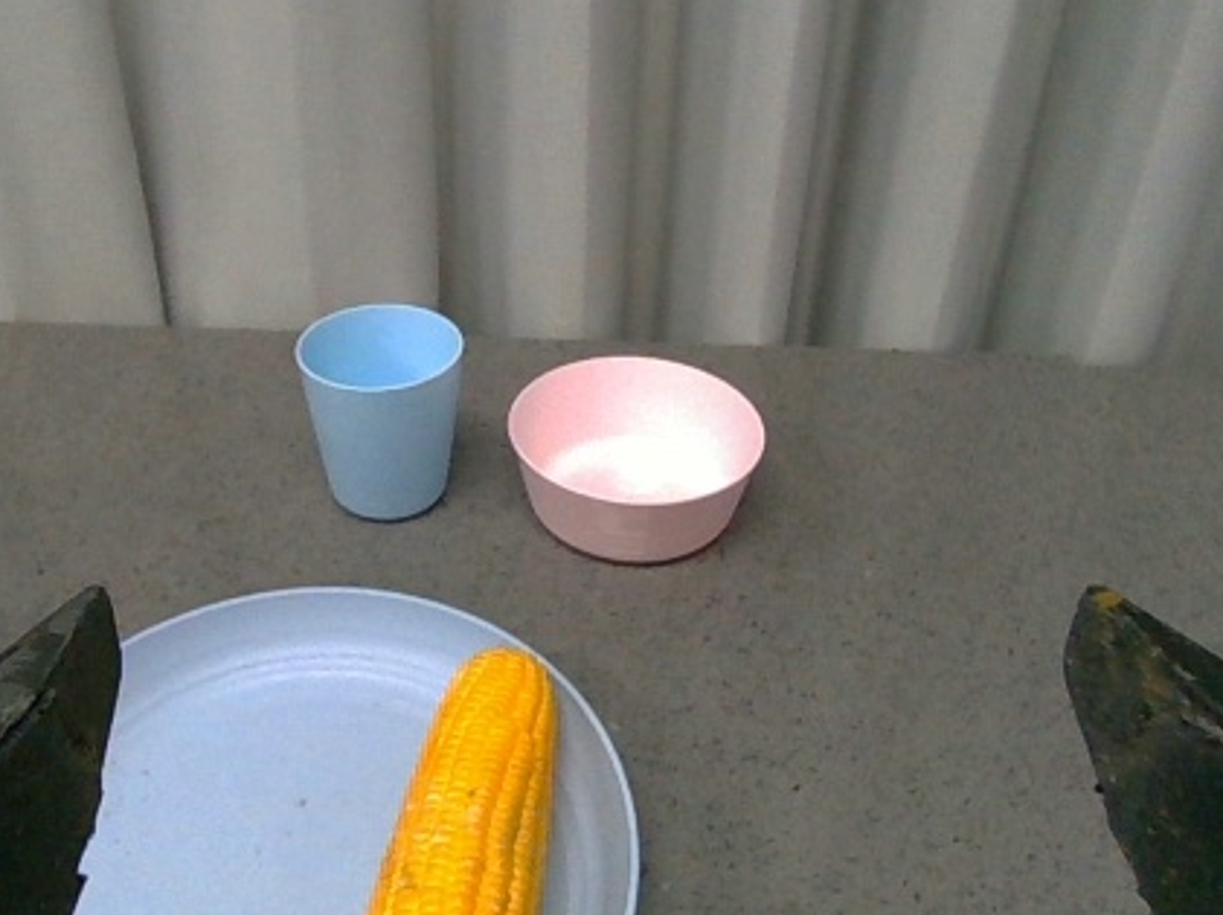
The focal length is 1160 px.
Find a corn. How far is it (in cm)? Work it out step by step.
Location: (451, 849)
Endpoints: (393, 838), (548, 861)
Size in pixels = √((548 - 393)² + (861 - 838)²) = 157 px
Physical size ≈ 4.8 cm
Distance = focal length × physical size / size in pixels = 1160 × 4.8 / 157 = 35.5 cm
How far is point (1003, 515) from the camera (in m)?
0.55
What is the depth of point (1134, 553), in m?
0.53
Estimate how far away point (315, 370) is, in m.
0.55
